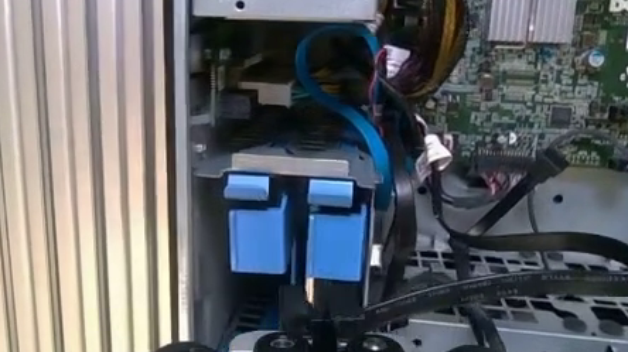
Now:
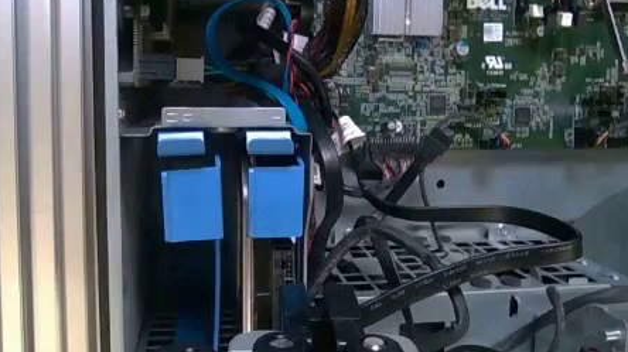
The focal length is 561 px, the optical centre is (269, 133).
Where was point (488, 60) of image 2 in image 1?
out of view
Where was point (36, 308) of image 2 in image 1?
[157, 270]
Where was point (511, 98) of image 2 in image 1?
out of view
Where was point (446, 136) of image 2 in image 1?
[563, 156]
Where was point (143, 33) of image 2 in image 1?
[226, 70]
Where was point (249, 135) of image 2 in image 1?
[312, 183]
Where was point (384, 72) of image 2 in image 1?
[500, 80]
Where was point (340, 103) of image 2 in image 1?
[447, 111]
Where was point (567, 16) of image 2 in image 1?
out of view
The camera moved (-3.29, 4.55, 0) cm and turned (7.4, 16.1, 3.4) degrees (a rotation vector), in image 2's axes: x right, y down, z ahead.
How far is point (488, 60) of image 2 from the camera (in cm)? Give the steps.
In image 1: out of view, so can't triangulate
Estimated depth ≈ 35.2 cm
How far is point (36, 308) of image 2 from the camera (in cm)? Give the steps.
In image 1: (157, 270)
Lens distortion: small
With the camera's turn undone = (157, 270) rotated by (-7.4, -16.1, -3.4) degrees = (-19, 382)
Disparity in y = 382 − 308 = 74 px
Pixels from centre = 382 − 133 = 249 px
Depth = (focal length × move down − pixels from centre × move ahead) / disparity = (561 × 4.55 − 249 × 0) / 74 = (2552.55 − 0) / 74 = 2552.55 / 74 = 34.5 cm
